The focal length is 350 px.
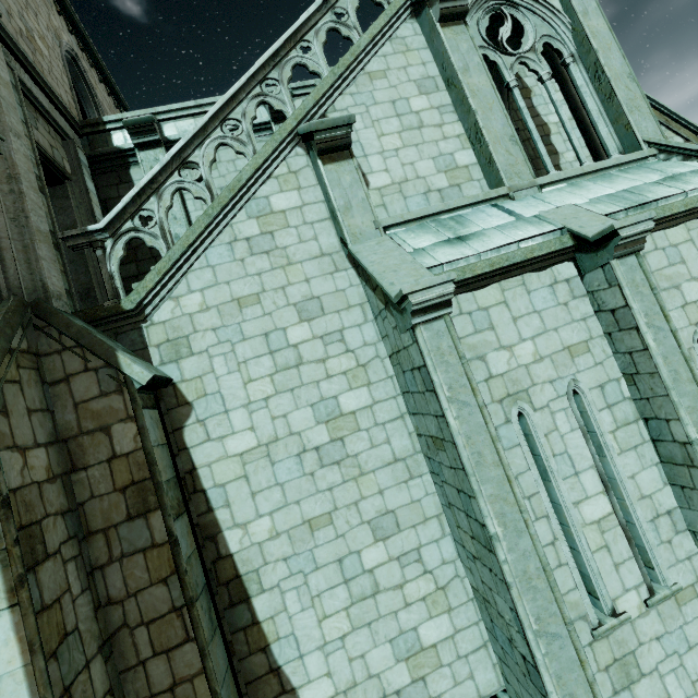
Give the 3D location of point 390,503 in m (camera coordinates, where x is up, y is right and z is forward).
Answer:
(-2.43, 0.66, 5.50)

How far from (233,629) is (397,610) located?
2374 mm

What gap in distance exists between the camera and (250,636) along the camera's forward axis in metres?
4.93

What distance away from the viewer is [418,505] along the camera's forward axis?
5.54 meters

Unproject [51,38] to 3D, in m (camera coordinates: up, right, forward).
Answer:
(8.07, -7.73, 9.08)

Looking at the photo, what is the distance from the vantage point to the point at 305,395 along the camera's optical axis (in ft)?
18.4

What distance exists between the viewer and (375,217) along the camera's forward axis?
5.79m

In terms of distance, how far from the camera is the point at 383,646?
514cm

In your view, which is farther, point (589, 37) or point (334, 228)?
point (589, 37)

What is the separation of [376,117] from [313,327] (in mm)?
4289

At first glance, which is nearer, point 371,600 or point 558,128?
point 371,600

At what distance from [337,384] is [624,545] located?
4632 millimetres

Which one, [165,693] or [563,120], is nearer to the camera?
[165,693]

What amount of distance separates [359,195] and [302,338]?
8.44ft

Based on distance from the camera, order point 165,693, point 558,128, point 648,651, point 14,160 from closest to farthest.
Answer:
point 165,693 → point 648,651 → point 14,160 → point 558,128

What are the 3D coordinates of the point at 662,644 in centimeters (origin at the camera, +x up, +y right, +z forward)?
(-397, 422, 470)

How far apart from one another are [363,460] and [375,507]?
2.40ft

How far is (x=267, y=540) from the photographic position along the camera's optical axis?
5172mm

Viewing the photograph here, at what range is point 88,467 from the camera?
4.39m

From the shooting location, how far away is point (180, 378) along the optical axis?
17.6 ft

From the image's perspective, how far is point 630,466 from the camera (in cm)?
506

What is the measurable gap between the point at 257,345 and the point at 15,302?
3.00m

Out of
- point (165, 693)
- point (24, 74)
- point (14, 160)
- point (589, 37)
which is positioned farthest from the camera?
point (589, 37)
